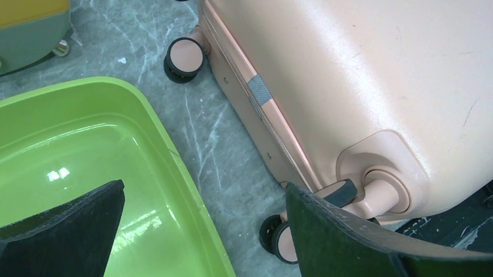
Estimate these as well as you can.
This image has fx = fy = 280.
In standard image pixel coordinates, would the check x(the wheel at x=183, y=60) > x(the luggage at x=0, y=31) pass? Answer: yes
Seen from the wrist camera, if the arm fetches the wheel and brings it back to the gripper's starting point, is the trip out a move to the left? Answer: yes
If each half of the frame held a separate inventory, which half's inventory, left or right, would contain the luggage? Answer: left
